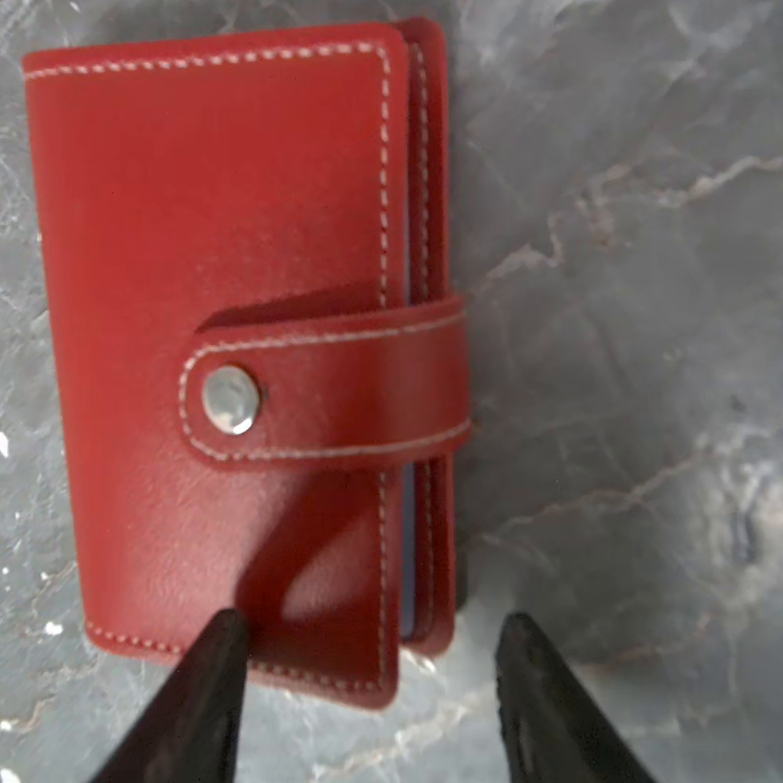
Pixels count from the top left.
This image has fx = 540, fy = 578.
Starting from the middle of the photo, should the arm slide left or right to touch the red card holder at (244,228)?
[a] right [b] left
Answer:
[b] left
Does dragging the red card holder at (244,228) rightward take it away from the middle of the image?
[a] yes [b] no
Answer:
[b] no
